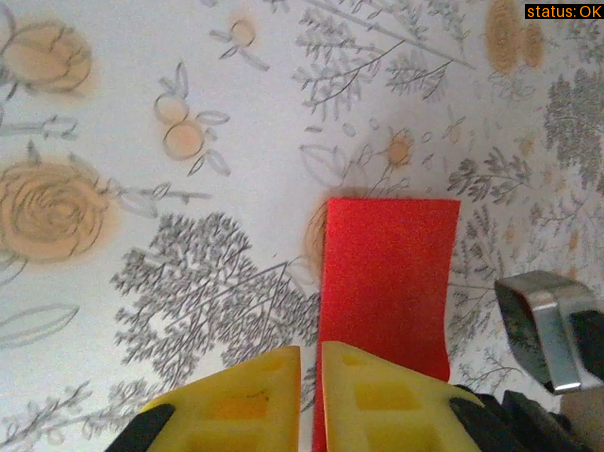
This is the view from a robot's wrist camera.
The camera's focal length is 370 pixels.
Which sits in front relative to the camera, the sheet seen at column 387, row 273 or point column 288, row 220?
Point column 288, row 220
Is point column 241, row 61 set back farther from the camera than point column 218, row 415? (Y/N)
Y
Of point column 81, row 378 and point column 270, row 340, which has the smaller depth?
Point column 81, row 378
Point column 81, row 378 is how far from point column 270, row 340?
6.5 cm
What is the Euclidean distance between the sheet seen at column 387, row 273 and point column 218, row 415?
12.9 cm
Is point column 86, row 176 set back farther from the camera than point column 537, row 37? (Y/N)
N
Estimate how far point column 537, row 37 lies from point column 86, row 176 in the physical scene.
29.0 cm
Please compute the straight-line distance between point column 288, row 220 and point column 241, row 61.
5.9 cm
